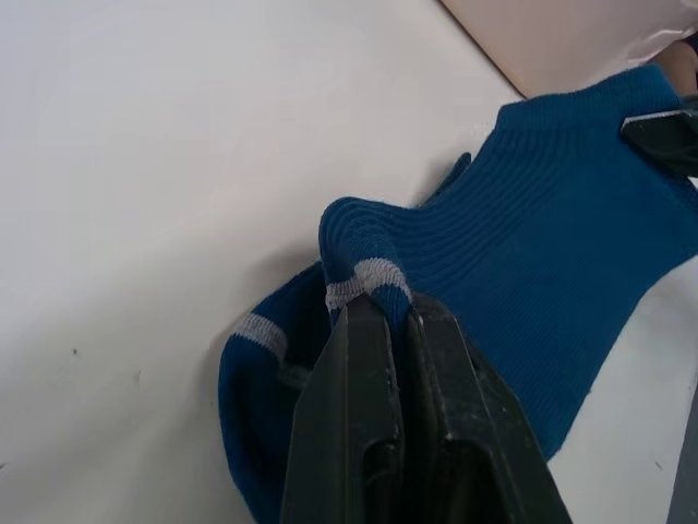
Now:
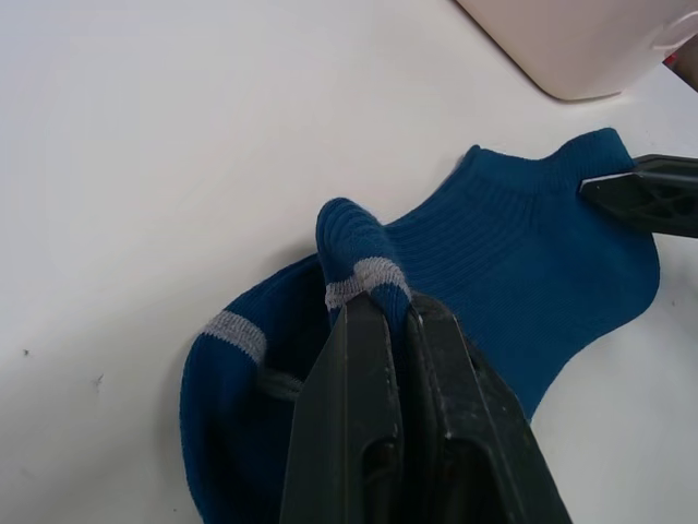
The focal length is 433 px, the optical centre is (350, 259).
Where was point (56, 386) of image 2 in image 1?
[103, 380]
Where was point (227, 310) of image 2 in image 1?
[254, 313]
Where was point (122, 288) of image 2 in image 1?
[153, 290]
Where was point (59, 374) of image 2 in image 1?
[105, 369]
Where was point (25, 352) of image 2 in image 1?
[74, 351]
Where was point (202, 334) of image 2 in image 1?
[233, 335]
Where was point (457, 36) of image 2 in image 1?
[443, 37]
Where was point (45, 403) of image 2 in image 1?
[96, 395]
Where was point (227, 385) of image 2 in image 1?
[261, 377]
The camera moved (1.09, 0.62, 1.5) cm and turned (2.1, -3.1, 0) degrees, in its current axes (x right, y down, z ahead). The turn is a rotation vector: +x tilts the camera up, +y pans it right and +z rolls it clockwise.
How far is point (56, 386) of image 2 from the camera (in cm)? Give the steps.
In image 1: (103, 380)
Lens distortion: small
With the camera's turn undone = (103, 380) rotated by (-2.1, 3.1, 0) degrees = (131, 394)
Shift in x = 131 - 56 = 75 px
Pixels from centre = 131 - 350 = -219 px
Depth = (focal length * move right - pixels from centre * move ahead) / shift = (433 * 1.09 - (-219) * 1.5) / 75 = (471.97 - (-328.5)) / 75 = 800.47 / 75 = 10.7 cm
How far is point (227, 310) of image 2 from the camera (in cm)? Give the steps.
In image 1: (254, 313)
Lens distortion: small
With the camera's turn undone = (254, 313) rotated by (-2.1, 3.1, 0) degrees = (278, 329)
Shift in x = 278 - 227 = 51 px
Pixels from centre = 278 - 350 = -72 px
Depth = (focal length * move right - pixels from centre * move ahead) / shift = (433 * 1.09 - (-72) * 1.5) / 51 = (471.97 - (-108)) / 51 = 579.97 / 51 = 11.4 cm
